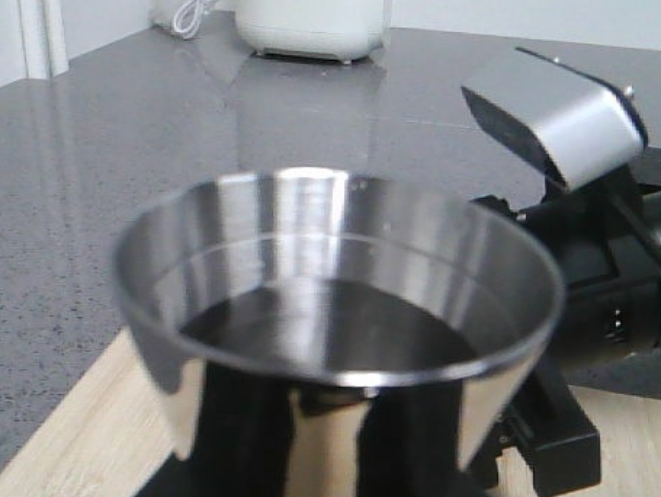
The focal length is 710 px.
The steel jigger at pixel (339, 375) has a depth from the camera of 0.057 m.
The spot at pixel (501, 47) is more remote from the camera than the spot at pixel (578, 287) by 0.931 m.
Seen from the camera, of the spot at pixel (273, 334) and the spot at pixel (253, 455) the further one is the spot at pixel (273, 334).
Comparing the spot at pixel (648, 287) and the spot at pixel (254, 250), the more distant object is the spot at pixel (648, 287).
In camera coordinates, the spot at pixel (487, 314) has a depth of 0.094 m.
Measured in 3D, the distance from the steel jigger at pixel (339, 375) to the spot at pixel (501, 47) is 1.200 m.
